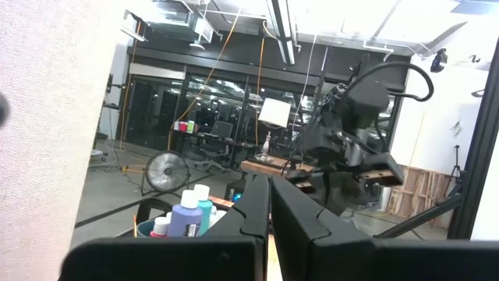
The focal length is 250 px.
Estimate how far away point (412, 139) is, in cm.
361.1
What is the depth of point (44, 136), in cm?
11.6
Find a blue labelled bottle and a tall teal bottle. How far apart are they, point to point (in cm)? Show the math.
Blue labelled bottle: pixel (185, 211), depth ≈ 40.2 cm
Tall teal bottle: pixel (201, 190), depth ≈ 45.4 cm
Difference across the image ≈ 2.9 cm
Depth difference = 45.4 - 40.2 = 5.2 cm
Distance = √(difference across the image² + depth difference²) = √(2.9² + 5.2²) = 6.0 cm
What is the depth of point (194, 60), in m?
4.535
